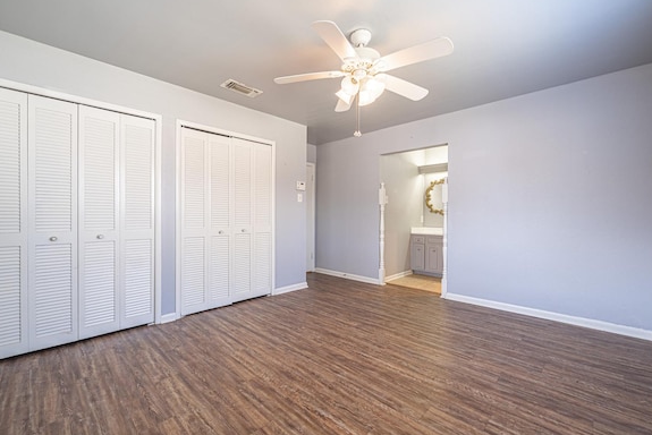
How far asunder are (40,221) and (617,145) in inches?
206

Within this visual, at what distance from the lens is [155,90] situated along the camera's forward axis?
2.95 m

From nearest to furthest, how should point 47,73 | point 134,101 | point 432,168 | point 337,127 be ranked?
point 47,73 < point 134,101 < point 337,127 < point 432,168

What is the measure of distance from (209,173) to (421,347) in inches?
113

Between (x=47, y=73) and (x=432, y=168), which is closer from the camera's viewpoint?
(x=47, y=73)

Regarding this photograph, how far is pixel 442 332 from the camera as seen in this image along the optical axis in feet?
9.28

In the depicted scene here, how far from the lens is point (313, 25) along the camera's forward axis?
1621mm

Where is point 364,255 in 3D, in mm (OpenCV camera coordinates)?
(663, 666, 5008)

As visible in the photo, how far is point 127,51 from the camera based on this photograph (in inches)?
96.7

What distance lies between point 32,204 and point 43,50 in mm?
1268

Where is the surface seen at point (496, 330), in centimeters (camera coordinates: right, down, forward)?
(169, 113, 290)

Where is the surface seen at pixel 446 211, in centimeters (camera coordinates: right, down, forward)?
(165, -8, 402)

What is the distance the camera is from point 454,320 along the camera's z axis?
318 centimetres

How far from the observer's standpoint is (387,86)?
2.27 m

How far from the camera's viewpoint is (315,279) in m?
5.11

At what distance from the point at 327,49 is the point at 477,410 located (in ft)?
8.97

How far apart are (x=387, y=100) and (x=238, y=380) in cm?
326

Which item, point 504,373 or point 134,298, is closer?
point 504,373

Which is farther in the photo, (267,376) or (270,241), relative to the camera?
(270,241)

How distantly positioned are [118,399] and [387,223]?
4.17 m

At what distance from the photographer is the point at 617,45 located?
246 centimetres

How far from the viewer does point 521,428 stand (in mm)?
1540

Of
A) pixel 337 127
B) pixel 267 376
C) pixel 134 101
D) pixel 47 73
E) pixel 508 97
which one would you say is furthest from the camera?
pixel 337 127
